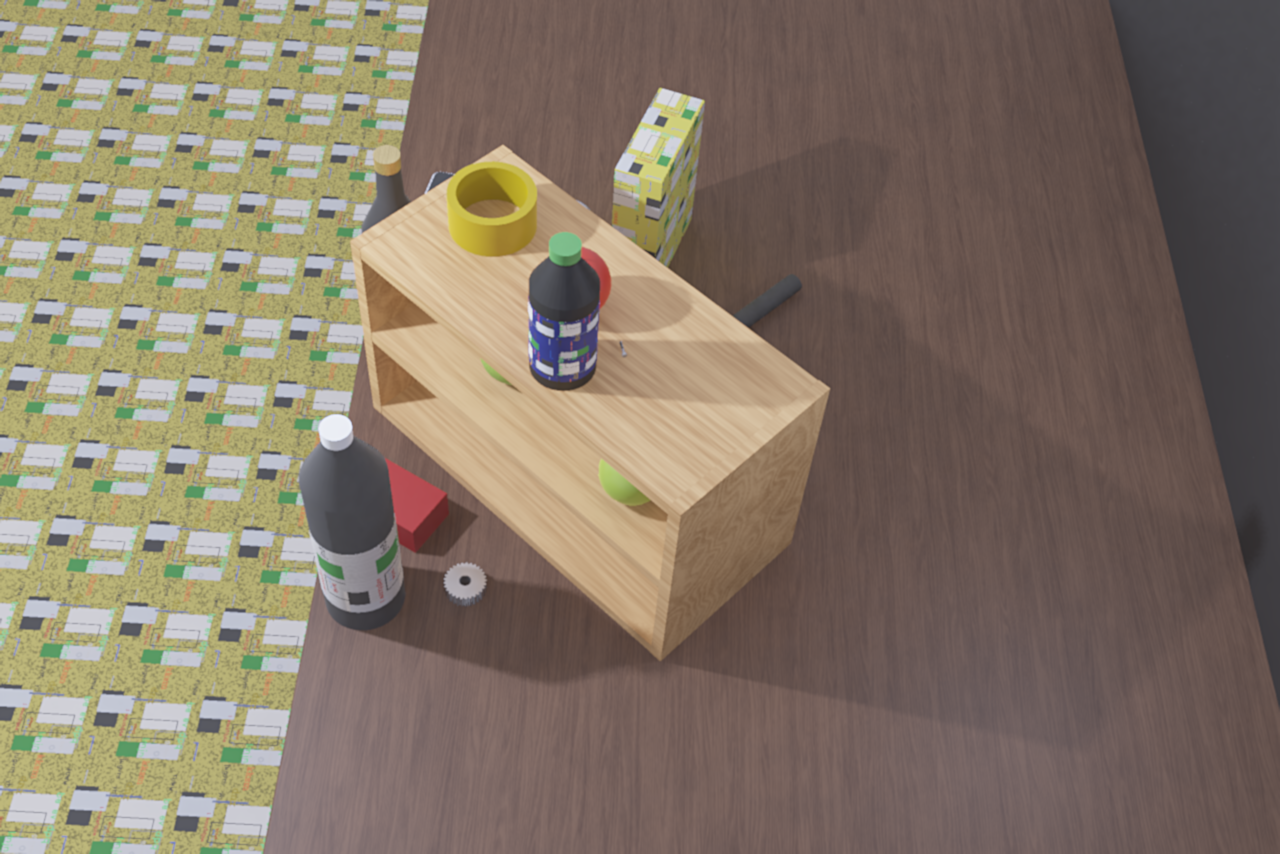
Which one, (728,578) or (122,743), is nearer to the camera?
(728,578)

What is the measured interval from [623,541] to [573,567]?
0.505 feet

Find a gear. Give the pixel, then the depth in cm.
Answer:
[467, 591], 165.2 cm

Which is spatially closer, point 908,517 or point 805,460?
point 805,460

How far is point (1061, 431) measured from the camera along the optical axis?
1.855 meters

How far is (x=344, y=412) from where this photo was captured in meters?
2.911

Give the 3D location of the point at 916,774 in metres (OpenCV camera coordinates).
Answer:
(0.290, 0.364, 1.570)

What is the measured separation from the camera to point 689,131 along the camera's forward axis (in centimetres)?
184.0

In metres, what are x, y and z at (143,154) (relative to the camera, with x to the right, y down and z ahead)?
(-1.095, -0.601, 3.305)

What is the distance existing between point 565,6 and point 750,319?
27.16 inches

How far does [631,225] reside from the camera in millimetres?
1854

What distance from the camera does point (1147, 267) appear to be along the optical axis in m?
2.034

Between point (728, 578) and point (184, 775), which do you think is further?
point (184, 775)

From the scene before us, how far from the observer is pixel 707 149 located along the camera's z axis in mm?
2126

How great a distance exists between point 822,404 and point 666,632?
0.296 metres

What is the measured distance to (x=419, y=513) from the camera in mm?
1679

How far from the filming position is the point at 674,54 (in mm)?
2246

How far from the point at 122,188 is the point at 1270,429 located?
8.032 ft
